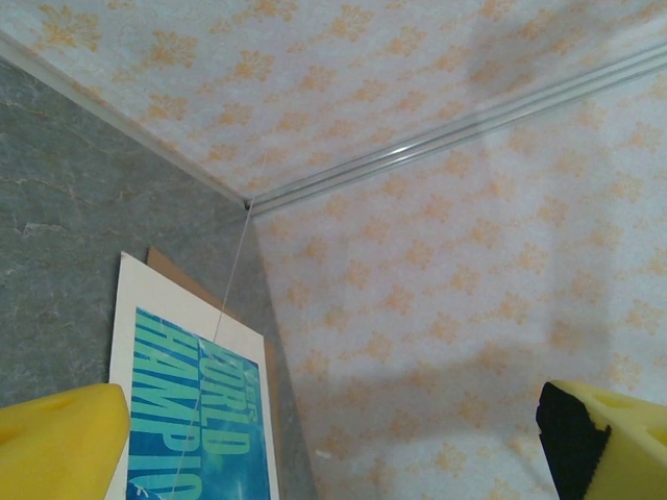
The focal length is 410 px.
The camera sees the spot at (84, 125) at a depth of 0.407 m.
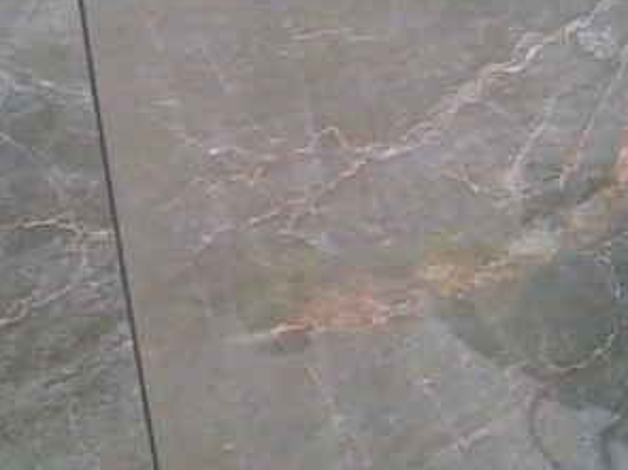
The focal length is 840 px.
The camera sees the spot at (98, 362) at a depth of 0.156 m.
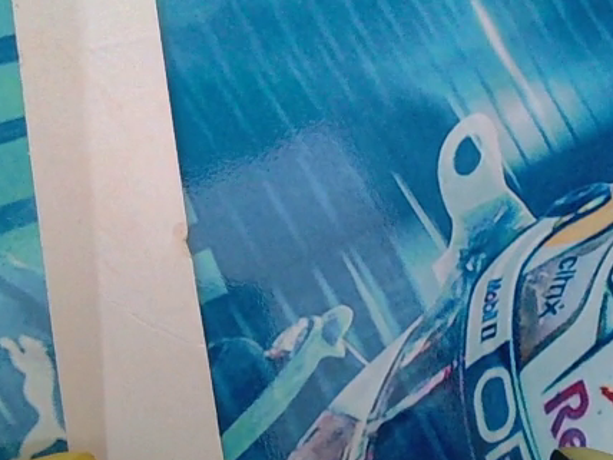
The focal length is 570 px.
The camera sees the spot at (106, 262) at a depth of 0.098 m.
